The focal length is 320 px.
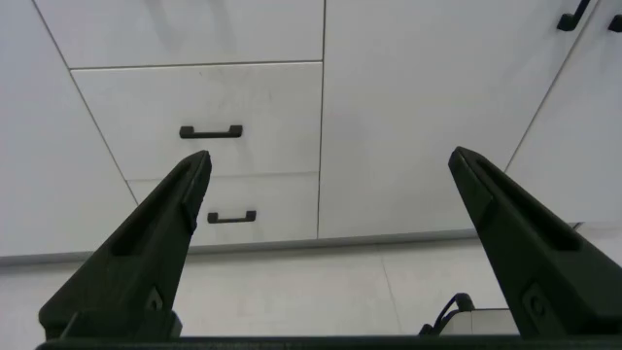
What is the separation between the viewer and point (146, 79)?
1.554ft

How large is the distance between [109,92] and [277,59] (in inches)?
10.42

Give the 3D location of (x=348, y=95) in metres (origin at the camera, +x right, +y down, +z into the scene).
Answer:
(0.062, -0.134, 0.513)

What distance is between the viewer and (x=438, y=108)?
54.4cm

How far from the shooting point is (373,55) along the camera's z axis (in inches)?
18.67

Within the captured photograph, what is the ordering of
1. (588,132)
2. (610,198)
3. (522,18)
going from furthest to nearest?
(610,198) → (588,132) → (522,18)

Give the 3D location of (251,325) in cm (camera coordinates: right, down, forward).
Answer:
(-13.0, 32.4, 70.1)

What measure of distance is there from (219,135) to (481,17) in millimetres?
430

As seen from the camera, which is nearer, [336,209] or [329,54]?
[329,54]

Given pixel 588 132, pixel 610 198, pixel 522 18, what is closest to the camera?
pixel 522 18

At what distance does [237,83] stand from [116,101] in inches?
7.67

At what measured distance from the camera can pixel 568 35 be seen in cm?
47.8

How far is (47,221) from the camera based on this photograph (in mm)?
631

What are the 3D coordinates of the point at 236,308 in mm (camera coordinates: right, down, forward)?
(-168, 297, 724)

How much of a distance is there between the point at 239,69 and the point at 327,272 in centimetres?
53.3

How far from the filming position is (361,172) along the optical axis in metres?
0.623

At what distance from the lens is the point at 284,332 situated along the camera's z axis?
2.274ft

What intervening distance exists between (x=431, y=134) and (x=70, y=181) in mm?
671

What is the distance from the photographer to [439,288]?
2.526 ft

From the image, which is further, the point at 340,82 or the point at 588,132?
the point at 588,132

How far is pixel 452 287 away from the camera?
77.0 cm

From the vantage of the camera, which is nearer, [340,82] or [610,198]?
[340,82]

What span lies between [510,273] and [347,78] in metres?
0.442
